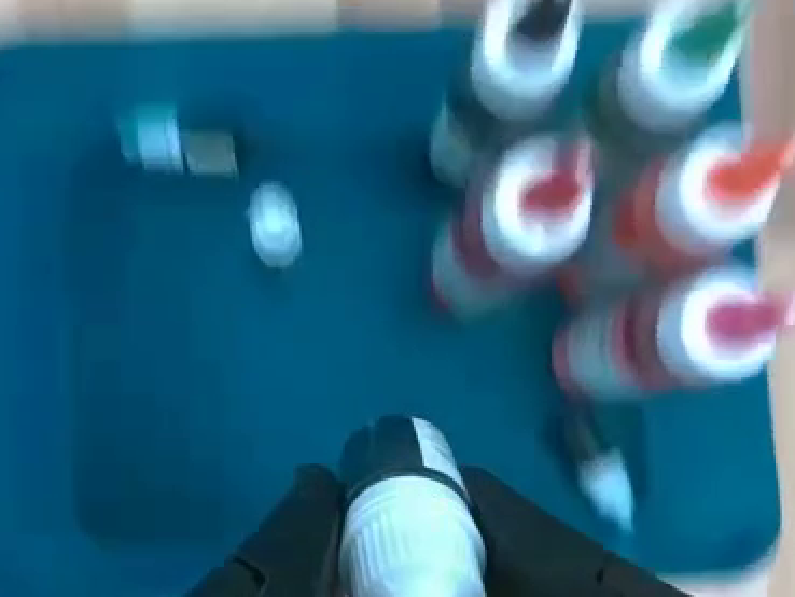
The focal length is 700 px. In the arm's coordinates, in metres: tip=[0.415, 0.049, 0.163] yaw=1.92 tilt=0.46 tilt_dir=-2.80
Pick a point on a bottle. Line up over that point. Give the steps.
Bottle: pixel (684, 335)
Going straight down, the gripper lands at: (396, 490)
Error right in the image ≈ 0.086 m
Error up in the image ≈ 0.036 m
Image right, in the arm's axes = (cos(yaw), sin(yaw)) = (cos(1.92), sin(1.92)) = (-0.342, 0.940)
Image up, in the arm's axes = (-sin(yaw), cos(yaw)) = (-0.940, -0.342)
Move = error right · image right + error up · image up = 0.086 · (-0.342, 0.940) + 0.036 · (-0.940, -0.342) = (-0.063, 0.069) m
Target = tip + move = (0.415, 0.049) + (-0.063, 0.069) = (0.352, 0.118) m
Distance to move = √((-0.063)² + 0.069²) = 0.093 m
Lined up to begin with (within 0.02 m)? 0.093 ≥ 0.02, so no
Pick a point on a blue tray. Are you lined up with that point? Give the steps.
Blue tray: pixel (177, 371)
Going straight down, the gripper lands at: (396, 490)
Error right in the image ≈ -0.072 m
Error up in the image ≈ 0.036 m
Image right, in the arm's axes = (cos(yaw), sin(yaw)) = (cos(1.92), sin(1.92)) = (-0.342, 0.940)
Image up, in the arm's axes = (-sin(yaw), cos(yaw)) = (-0.940, -0.342)
Move = error right · image right + error up · image up = -0.072 · (-0.342, 0.940) + 0.036 · (-0.940, -0.342) = (-0.009, -0.080) m
Target = tip + move = (0.415, 0.049) + (-0.009, -0.080) = (0.406, -0.031) m
Distance to move = √((-0.009)² + (-0.080)²) = 0.081 m
Lined up (within 0.02 m)? 0.081 ≥ 0.02, so no
